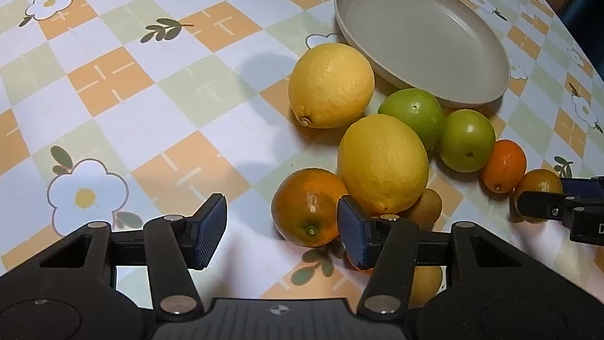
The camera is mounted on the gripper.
> What would you say the width of the lemon at pixel (333, 81) is?
5.8cm
> quick check: the lemon at pixel (333, 81) or the beige plate at pixel (418, 35) closer to cam?
the lemon
> need distance the green fruit at pixel (418, 108) to the lemon at pixel (333, 81)
6.4cm
